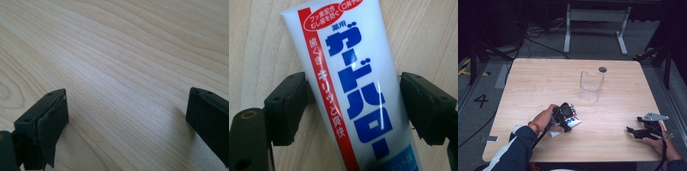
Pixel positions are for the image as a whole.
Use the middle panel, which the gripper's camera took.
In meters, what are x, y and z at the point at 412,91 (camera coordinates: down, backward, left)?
(0.003, -0.079, -0.035)

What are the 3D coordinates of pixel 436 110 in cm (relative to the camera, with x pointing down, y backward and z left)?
(1.0, -6.4, -3.8)

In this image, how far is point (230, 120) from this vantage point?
105 mm

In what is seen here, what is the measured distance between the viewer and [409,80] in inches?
3.24

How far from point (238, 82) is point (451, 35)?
14.8 centimetres

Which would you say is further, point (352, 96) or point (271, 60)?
point (271, 60)

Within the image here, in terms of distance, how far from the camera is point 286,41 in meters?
0.103

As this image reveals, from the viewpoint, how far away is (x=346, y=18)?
0.090 m

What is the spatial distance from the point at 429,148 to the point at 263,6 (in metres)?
0.150

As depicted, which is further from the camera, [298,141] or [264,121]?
[298,141]

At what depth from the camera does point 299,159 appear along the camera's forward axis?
0.350 ft

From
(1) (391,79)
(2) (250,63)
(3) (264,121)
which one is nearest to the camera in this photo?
(3) (264,121)

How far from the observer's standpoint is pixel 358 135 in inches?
3.00

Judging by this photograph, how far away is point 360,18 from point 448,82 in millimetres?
74

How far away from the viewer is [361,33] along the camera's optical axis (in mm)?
87

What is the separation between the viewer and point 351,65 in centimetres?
8.3

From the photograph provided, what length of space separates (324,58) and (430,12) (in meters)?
0.080
